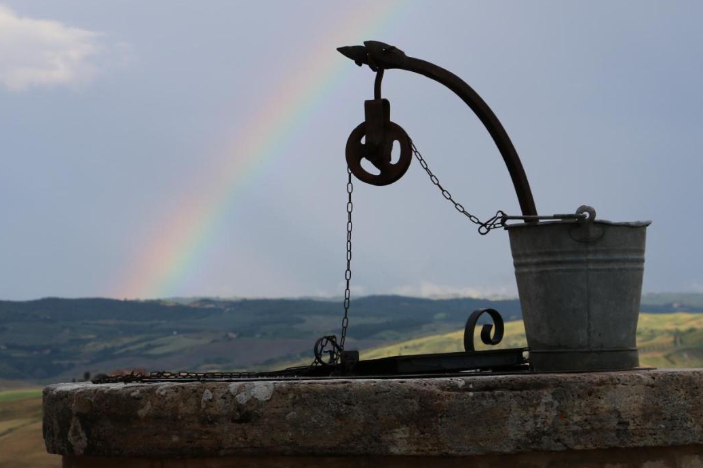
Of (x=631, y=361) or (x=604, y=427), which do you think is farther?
(x=631, y=361)

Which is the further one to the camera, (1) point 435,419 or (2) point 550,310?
(2) point 550,310

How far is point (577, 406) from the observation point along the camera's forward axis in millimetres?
3709

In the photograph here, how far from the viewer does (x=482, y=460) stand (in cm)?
366

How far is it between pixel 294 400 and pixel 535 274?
57.0 inches

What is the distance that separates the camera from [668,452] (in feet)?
12.9

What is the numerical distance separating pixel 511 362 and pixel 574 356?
0.52 m

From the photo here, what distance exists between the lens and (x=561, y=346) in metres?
4.51

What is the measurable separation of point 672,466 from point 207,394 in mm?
1861

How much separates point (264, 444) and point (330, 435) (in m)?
0.25

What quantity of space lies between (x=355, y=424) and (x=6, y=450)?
19.1 meters

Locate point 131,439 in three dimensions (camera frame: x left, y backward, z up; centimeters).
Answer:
(86, -382, -81)

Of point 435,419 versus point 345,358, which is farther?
point 345,358

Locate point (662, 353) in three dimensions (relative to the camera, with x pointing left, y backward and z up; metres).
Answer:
(-9.71, -30.95, -3.71)

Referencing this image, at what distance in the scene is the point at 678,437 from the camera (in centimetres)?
389

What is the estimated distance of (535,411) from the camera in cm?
366

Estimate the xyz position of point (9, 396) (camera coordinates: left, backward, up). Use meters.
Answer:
(11.76, -33.50, -5.60)

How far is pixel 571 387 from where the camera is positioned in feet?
12.2

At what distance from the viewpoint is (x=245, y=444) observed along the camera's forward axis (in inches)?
144

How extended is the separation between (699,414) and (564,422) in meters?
0.67

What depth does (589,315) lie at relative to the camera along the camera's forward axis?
4.48 meters
